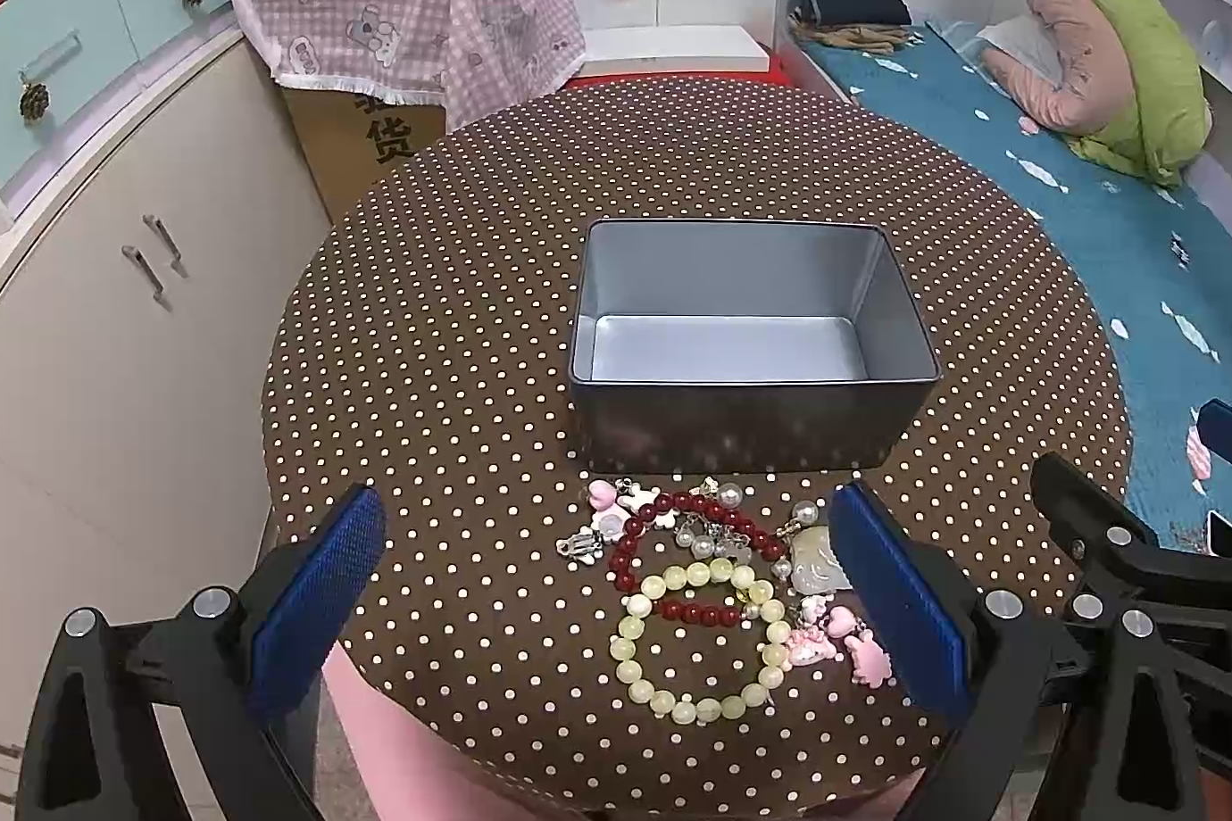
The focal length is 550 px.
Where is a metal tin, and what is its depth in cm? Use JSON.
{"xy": [726, 345], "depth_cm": 28.5}
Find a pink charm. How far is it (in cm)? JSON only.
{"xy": [869, 659], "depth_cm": 17.3}
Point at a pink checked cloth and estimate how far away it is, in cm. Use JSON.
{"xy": [448, 4], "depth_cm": 79.0}
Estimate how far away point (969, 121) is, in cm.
104.9
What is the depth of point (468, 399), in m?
0.27
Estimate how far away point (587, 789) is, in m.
0.15
